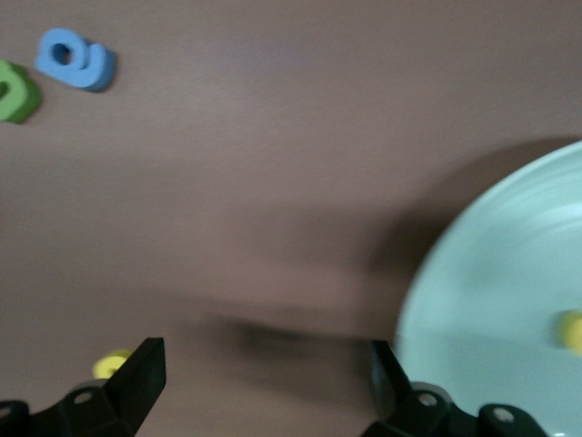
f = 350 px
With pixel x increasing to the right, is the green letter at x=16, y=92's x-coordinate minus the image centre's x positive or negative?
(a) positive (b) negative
b
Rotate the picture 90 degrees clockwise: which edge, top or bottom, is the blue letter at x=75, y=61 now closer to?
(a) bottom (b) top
b
